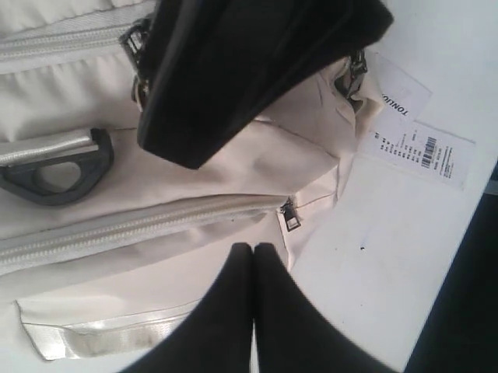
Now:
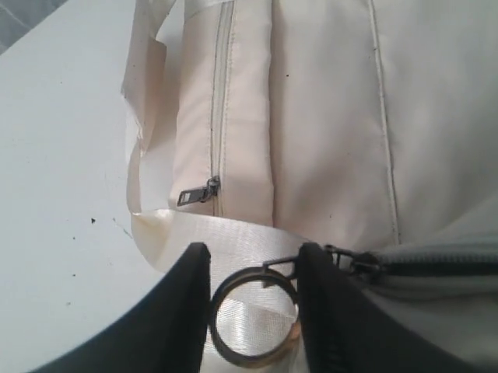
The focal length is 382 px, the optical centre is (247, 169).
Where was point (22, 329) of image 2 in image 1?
out of view
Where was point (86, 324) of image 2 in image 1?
out of view
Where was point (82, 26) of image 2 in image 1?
out of view
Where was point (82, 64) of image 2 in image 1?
out of view
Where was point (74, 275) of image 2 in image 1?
out of view
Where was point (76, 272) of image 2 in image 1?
out of view
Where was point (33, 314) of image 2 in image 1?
out of view
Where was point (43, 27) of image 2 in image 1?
out of view
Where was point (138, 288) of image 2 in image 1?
out of view
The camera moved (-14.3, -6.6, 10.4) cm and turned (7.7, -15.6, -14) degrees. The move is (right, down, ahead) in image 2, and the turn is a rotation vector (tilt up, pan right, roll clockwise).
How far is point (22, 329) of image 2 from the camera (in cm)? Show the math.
Match in image 1: out of view, so can't triangulate
Depth ≈ 30.7 cm
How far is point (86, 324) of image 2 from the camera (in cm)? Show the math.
Match in image 1: out of view, so can't triangulate
Depth ≈ 30.0 cm
